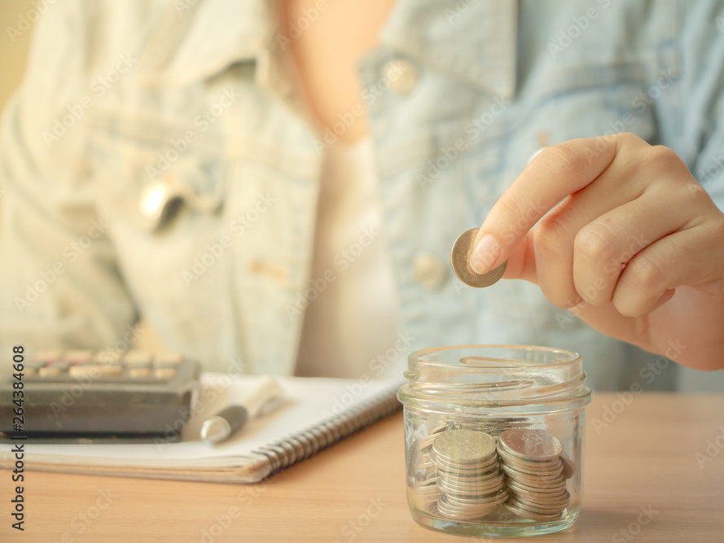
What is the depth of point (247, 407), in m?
0.525
